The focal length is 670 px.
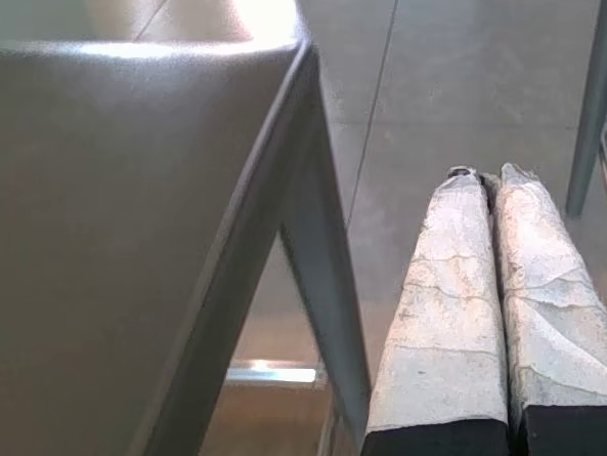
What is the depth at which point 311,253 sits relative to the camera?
1.692 feet

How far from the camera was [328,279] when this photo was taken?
1.777ft

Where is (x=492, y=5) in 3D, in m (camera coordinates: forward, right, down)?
(1.660, 0.488, -0.575)

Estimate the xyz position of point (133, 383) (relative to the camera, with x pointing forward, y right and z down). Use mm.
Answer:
(258, -60, 57)

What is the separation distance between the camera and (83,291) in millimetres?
294

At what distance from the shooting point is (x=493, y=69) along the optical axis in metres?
1.450

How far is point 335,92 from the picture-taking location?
147.4 cm

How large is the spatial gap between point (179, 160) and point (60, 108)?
0.307 feet

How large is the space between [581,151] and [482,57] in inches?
22.39

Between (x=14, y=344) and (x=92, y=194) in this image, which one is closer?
(x=14, y=344)

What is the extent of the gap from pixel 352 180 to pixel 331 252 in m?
0.740

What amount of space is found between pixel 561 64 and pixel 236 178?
1299 mm

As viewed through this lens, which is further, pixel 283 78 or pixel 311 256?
pixel 311 256

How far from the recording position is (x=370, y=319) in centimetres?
100.6

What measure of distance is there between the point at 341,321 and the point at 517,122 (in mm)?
865

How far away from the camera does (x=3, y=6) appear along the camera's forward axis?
112.3cm

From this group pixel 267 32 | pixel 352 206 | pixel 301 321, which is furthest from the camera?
pixel 267 32

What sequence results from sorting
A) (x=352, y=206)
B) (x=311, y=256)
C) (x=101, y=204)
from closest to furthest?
1. (x=101, y=204)
2. (x=311, y=256)
3. (x=352, y=206)

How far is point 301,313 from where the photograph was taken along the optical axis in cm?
103.3

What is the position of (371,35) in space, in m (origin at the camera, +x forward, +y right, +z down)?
(1.622, 0.169, -0.470)

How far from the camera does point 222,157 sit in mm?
350

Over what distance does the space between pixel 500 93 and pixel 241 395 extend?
84.3 cm

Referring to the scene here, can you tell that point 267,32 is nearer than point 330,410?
No
